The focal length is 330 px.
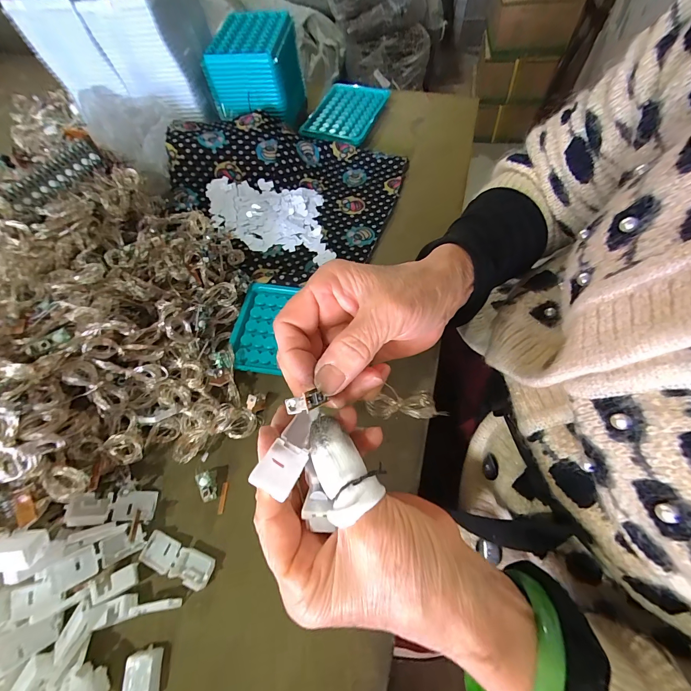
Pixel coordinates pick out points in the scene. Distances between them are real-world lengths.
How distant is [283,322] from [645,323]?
0.176 meters

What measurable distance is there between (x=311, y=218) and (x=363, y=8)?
4.542ft

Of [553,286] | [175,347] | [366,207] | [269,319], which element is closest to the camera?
[553,286]

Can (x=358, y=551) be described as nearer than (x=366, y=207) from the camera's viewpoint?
Yes

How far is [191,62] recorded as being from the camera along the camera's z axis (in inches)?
15.77

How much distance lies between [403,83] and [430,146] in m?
1.203

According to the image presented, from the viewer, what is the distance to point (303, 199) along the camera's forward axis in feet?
1.287

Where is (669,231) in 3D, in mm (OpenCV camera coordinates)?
(155, -55, 153)

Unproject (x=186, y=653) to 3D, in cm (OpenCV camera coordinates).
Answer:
(-10.6, 20.3, 22.6)

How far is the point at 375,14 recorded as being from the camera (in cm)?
119.1

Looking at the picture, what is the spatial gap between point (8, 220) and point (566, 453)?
490mm

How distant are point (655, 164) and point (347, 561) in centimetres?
25.5

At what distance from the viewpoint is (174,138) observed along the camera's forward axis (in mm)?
381

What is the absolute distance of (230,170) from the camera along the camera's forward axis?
39.2cm

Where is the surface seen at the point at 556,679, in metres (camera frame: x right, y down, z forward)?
(0.097, 0.152, 0.156)

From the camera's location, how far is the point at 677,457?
0.142 m

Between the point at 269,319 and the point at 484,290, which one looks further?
the point at 269,319

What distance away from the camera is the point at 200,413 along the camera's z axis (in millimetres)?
277

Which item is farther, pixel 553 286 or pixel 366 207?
pixel 366 207

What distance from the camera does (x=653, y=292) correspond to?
151 millimetres

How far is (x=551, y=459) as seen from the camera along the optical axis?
21.7 centimetres

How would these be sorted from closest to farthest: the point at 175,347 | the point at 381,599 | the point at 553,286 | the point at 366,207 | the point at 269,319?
the point at 381,599 < the point at 553,286 < the point at 175,347 < the point at 269,319 < the point at 366,207

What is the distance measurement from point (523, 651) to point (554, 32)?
1.873 m
